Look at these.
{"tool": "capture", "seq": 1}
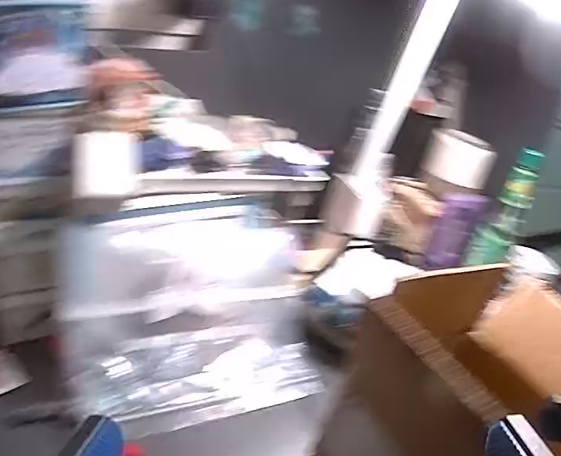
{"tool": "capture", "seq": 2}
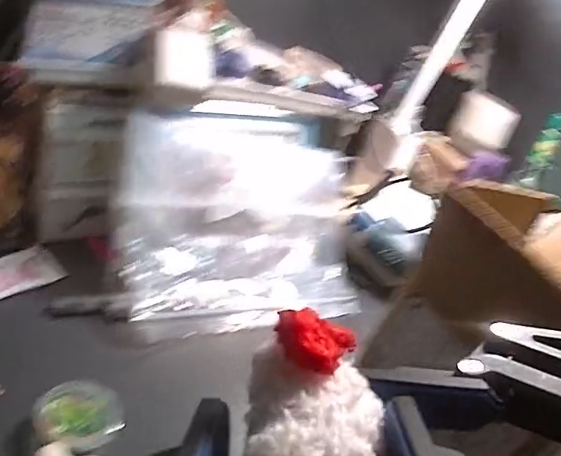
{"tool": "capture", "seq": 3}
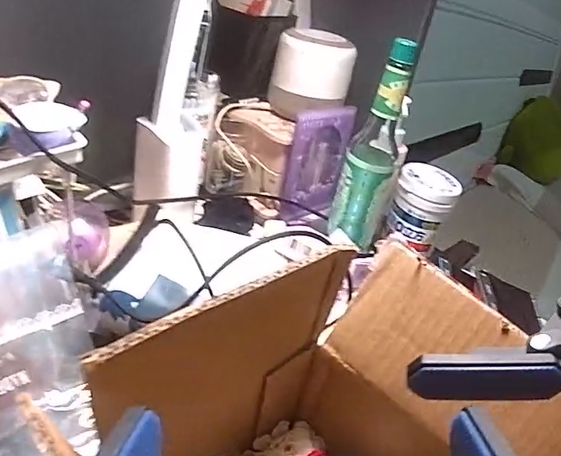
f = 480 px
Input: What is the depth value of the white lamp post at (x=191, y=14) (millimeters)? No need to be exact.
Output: 355
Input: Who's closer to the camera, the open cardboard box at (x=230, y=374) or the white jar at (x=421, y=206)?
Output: open cardboard box
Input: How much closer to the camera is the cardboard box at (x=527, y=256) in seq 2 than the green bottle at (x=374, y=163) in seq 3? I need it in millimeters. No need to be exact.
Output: 207
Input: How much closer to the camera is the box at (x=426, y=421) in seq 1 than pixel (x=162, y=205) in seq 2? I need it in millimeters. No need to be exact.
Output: 123
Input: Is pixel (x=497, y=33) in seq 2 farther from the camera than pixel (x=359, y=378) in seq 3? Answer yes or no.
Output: yes
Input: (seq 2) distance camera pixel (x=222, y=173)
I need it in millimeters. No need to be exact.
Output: 398
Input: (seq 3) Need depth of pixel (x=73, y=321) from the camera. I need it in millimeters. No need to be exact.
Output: 313
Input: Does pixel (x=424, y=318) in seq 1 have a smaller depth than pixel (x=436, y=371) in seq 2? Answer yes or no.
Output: no
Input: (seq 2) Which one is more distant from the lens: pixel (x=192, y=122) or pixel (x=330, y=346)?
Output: pixel (x=192, y=122)
